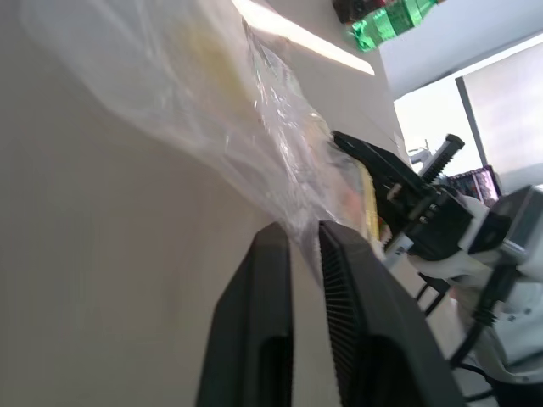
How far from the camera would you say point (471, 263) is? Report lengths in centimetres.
22.8
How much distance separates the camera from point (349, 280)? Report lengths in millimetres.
68
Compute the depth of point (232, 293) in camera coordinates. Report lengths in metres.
0.068
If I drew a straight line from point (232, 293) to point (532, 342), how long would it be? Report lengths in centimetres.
34.8
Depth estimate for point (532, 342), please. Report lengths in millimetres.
296
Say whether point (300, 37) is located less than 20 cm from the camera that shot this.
No.
